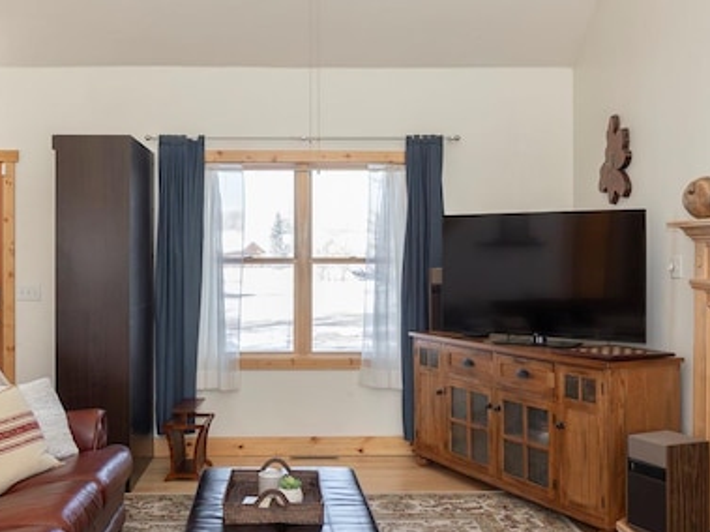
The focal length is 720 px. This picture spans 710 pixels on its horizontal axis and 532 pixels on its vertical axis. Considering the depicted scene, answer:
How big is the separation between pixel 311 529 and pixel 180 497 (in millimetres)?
1801

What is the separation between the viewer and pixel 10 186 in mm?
5019

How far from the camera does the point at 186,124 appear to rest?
17.1 ft

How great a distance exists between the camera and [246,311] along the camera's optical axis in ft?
17.3

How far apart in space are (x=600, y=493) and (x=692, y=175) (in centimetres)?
167

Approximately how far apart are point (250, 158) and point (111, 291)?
1.46 m

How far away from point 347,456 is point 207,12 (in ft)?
10.6

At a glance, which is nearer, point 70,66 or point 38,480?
point 38,480

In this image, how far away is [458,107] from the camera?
5.41 m

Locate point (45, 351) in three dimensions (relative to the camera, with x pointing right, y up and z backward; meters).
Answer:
(-2.23, -0.61, -5.00)

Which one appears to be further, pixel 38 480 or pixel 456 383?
pixel 456 383

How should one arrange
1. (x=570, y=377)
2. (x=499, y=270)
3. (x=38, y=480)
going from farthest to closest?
(x=499, y=270)
(x=570, y=377)
(x=38, y=480)

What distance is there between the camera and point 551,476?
12.8 feet

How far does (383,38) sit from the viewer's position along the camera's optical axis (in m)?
5.09

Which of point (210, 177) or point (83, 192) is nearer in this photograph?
point (83, 192)

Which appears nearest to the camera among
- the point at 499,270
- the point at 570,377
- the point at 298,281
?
the point at 570,377

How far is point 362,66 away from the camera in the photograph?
533 centimetres

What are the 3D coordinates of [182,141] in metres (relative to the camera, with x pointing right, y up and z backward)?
(-1.23, 0.88, -5.09)

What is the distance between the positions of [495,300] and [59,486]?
9.09ft

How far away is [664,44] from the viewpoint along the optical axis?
4.09m

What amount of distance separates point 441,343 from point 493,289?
49 cm

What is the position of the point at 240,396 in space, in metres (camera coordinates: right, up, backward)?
(-0.85, -0.96, -5.21)

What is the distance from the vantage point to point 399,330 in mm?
5247
